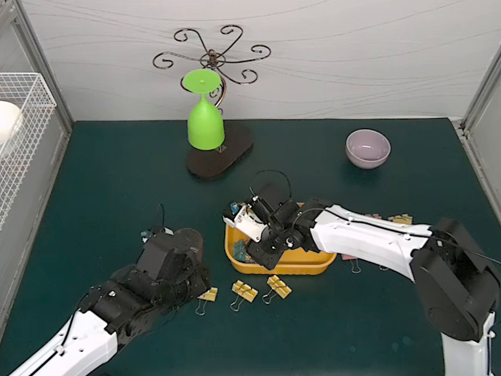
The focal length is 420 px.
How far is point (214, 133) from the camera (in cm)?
93.4
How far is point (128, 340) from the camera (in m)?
0.562
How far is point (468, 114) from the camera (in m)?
1.249
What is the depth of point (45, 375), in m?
0.473
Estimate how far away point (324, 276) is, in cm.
93.2
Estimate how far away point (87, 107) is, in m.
1.209
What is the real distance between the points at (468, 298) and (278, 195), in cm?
33.1
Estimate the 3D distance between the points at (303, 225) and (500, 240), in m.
0.637
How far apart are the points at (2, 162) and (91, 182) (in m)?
0.459
